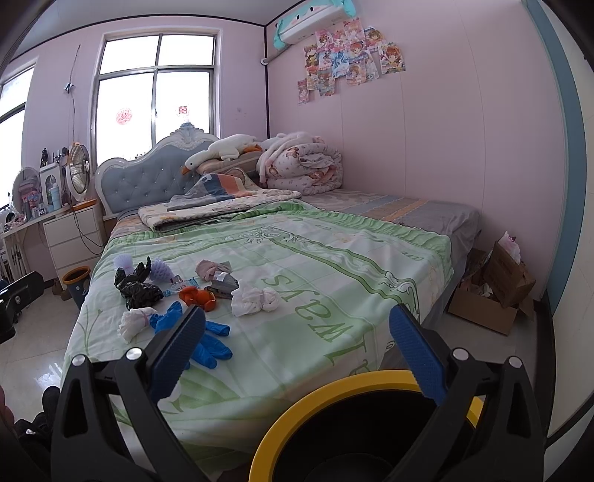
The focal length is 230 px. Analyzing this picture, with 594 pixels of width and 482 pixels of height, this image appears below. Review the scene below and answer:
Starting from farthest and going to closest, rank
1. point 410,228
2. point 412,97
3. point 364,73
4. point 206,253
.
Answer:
point 364,73, point 412,97, point 410,228, point 206,253

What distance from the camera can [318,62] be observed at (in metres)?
1.72

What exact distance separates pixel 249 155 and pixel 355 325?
1939mm

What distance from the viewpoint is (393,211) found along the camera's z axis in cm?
110.2

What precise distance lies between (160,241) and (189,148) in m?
1.65

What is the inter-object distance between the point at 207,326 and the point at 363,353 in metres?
0.24

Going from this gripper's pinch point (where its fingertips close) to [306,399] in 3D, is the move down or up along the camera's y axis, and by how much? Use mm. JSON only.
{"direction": "down", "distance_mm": 143}

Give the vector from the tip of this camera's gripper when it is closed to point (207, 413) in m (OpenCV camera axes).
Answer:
(-0.104, 0.159, 0.058)

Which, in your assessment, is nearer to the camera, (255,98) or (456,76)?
(456,76)

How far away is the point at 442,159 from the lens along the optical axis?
48.49 inches

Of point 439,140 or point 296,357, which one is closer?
point 296,357

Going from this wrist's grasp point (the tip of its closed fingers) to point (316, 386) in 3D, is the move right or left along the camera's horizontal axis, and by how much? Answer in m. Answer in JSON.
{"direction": "right", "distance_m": 0.023}

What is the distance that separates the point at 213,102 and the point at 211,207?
73.11 inches

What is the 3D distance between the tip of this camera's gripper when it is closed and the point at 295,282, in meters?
0.33

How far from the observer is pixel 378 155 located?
1624mm

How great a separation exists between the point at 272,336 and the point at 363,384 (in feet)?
0.49

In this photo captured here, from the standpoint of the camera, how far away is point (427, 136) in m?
1.27

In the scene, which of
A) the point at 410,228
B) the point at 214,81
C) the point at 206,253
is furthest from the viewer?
the point at 214,81

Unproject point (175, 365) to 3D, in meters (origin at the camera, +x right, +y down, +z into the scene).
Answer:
(-0.049, 0.049, 0.071)

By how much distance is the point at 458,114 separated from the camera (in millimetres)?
1031

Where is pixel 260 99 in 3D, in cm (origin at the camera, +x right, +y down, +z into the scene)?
(-47.8, -176.8, 244.3)

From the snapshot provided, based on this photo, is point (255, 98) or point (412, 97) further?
point (255, 98)

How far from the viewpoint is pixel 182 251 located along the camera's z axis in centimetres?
65.7

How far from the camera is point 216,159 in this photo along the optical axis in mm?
1894

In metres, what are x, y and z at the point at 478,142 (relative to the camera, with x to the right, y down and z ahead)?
(1.121, -0.614, 0.987)

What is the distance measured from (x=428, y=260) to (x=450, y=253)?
21.3cm

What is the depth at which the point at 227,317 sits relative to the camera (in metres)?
0.35
